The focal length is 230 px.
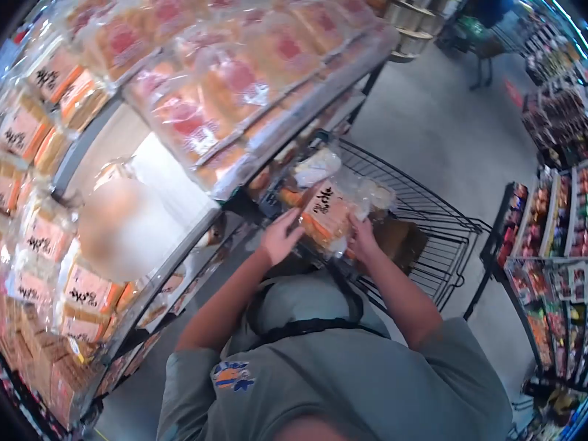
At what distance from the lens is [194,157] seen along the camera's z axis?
44.6cm

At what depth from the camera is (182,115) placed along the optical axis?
15.11 inches

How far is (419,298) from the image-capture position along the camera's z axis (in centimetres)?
39.2

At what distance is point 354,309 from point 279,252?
8.05 inches

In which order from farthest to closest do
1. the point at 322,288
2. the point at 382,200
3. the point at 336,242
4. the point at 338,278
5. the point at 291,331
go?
the point at 382,200 → the point at 336,242 → the point at 338,278 → the point at 322,288 → the point at 291,331

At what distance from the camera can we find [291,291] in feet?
1.428

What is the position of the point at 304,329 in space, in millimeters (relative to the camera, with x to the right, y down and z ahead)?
(16, 171, 326)

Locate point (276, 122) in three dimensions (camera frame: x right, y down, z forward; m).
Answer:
(-0.046, -0.254, 0.545)

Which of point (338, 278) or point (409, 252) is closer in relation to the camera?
point (338, 278)

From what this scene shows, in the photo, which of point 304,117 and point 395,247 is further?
point 395,247

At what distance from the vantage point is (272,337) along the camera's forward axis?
1.093ft

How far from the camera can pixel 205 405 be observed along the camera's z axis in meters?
0.197

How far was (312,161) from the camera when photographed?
0.740 meters

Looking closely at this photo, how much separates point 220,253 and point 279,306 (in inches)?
32.84

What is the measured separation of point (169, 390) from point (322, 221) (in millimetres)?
565

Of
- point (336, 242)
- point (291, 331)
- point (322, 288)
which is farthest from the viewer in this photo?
point (336, 242)

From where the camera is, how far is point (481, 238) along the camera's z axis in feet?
4.925

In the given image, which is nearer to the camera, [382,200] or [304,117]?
[304,117]

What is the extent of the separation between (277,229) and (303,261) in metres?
1.056

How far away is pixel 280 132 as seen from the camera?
596 mm

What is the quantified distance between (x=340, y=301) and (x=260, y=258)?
0.191 m

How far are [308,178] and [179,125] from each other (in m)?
0.447

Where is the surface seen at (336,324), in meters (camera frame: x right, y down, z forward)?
(0.071, 0.174, 0.345)
